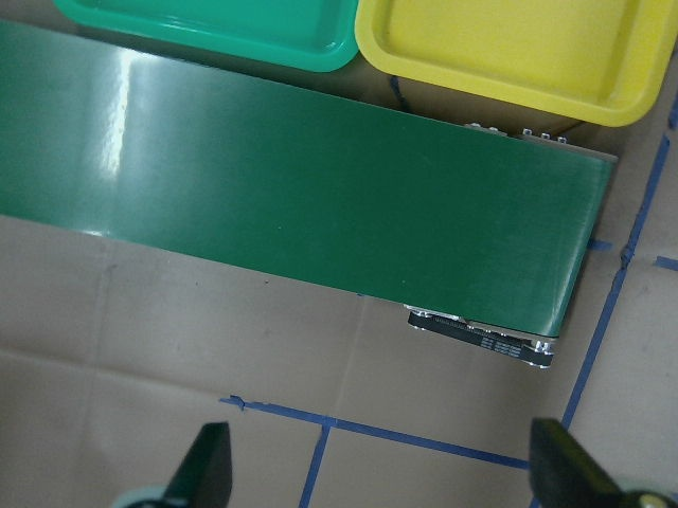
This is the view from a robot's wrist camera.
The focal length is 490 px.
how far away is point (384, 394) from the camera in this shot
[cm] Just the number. 49.6
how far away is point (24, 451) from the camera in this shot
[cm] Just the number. 51.2
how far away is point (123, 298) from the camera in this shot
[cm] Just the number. 47.7
